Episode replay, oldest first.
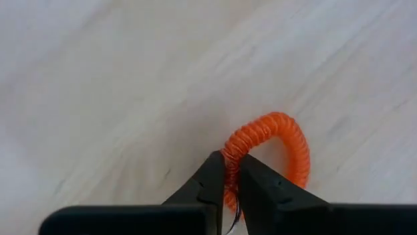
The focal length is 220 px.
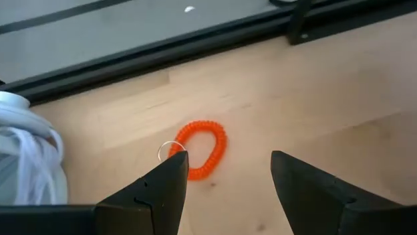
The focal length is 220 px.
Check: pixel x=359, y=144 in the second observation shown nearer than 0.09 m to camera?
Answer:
no
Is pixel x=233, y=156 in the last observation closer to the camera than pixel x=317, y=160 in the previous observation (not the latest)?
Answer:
no
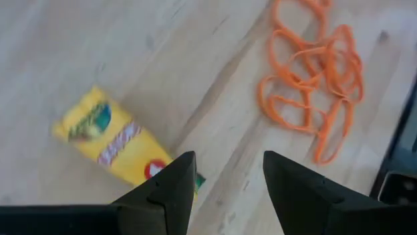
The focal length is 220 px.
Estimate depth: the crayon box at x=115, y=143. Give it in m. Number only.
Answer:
0.126
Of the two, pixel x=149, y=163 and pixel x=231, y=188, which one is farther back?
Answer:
pixel x=231, y=188
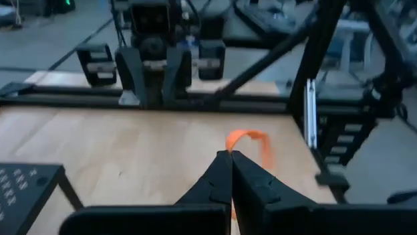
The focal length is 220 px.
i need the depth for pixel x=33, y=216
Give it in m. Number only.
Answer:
0.196
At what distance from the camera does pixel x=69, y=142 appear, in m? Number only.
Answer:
0.445
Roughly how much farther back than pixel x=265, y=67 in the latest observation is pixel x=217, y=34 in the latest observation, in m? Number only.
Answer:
0.361
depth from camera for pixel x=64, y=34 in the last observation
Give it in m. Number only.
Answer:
3.170
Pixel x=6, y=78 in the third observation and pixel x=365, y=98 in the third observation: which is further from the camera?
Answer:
pixel x=365, y=98 in the third observation
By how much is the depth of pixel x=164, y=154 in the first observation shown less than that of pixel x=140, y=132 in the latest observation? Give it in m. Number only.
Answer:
0.361
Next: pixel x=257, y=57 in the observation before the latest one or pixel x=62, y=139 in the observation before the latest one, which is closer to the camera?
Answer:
pixel x=62, y=139 in the observation before the latest one
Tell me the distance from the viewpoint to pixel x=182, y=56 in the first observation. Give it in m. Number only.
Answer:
0.123
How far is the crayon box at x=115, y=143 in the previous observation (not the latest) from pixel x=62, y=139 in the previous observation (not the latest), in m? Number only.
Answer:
0.037
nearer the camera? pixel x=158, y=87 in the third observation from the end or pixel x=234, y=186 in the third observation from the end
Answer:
pixel x=234, y=186 in the third observation from the end
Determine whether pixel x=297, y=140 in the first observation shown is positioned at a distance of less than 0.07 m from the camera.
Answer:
no
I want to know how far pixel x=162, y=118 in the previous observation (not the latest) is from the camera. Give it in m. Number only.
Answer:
0.158
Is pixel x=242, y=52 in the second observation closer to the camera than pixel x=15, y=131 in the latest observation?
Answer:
yes
